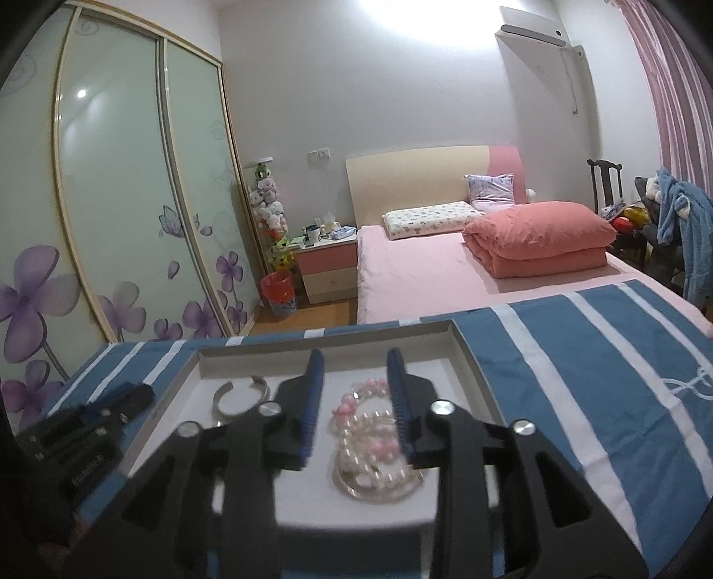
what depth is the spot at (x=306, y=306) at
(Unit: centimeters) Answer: 210.8 centimeters
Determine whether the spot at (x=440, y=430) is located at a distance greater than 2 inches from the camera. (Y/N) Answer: Y
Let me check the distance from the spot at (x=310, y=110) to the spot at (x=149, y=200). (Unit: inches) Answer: 55.7 inches
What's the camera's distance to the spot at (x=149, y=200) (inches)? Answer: 40.5 inches
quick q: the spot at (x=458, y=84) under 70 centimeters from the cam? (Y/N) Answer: N
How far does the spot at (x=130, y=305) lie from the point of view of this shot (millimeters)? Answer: 882 millimeters
